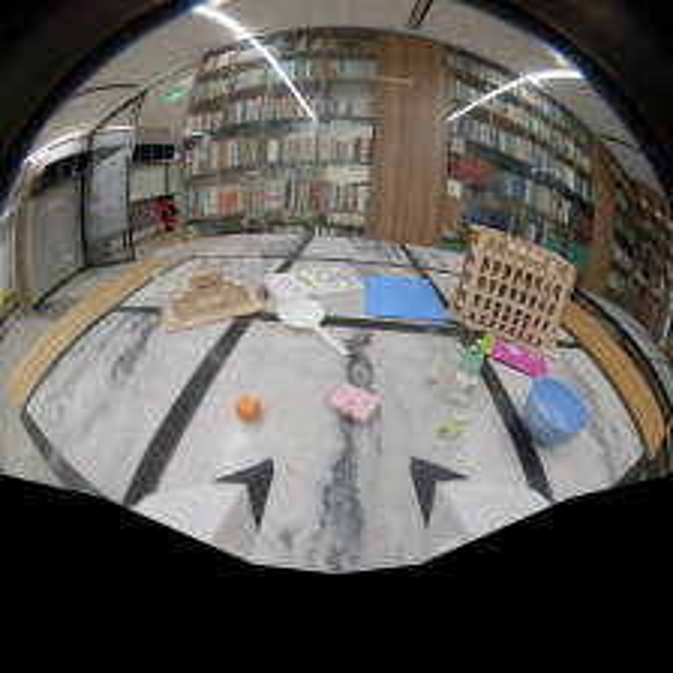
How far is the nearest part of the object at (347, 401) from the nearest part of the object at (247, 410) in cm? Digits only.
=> 11
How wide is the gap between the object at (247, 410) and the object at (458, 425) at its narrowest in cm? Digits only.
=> 27
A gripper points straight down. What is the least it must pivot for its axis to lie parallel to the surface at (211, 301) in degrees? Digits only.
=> 5
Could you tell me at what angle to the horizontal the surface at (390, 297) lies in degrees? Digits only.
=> 3
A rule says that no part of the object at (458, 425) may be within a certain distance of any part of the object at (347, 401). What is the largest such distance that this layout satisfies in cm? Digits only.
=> 10
